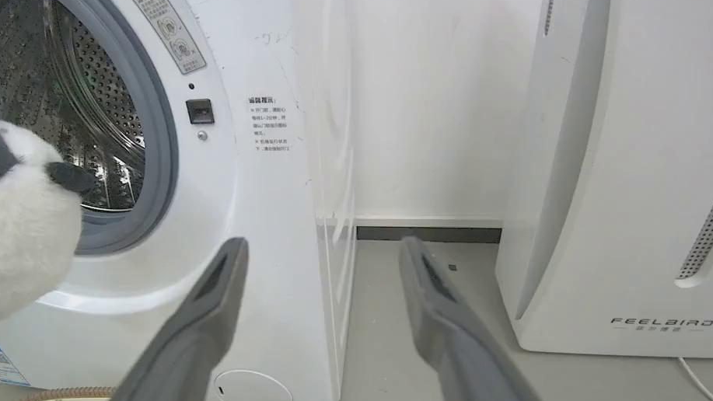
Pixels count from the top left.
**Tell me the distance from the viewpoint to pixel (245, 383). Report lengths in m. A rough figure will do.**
0.50 meters

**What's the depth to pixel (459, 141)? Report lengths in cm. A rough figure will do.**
84 centimeters

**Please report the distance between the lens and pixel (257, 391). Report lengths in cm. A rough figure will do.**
50 centimeters

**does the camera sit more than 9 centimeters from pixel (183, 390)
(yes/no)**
no

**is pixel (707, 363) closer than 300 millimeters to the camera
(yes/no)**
no

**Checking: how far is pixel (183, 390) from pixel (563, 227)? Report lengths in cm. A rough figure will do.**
57 centimeters

